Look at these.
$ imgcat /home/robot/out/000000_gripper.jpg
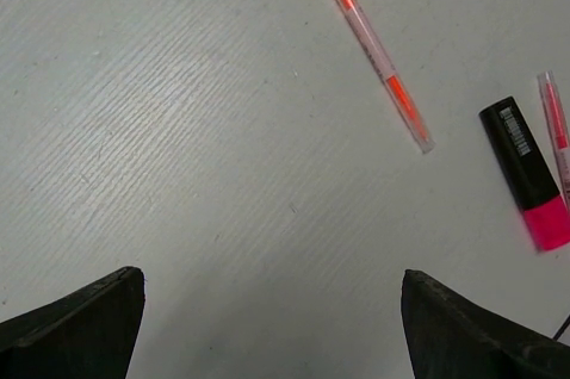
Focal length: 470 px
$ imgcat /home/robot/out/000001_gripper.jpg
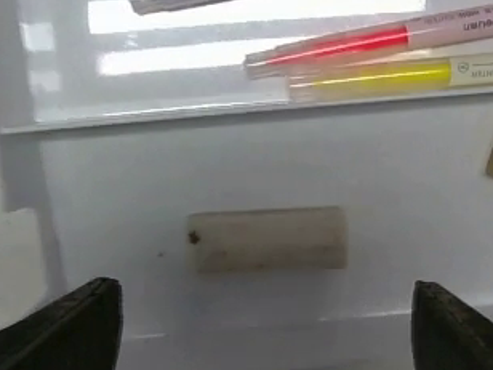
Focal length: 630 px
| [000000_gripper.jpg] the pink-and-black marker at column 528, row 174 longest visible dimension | 10.5 cm |
